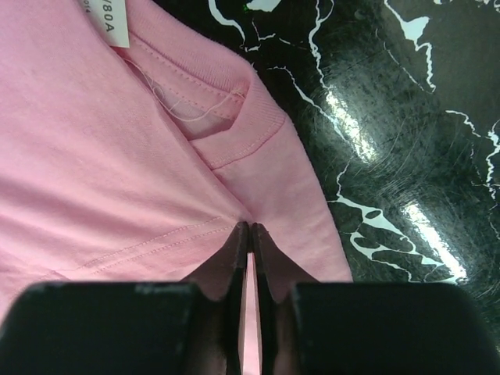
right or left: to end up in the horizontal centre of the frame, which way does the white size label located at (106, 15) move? Right
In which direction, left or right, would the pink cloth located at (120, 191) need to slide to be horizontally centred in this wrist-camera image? Right
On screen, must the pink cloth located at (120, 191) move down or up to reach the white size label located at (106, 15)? Up
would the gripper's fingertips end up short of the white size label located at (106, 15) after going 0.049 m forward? No
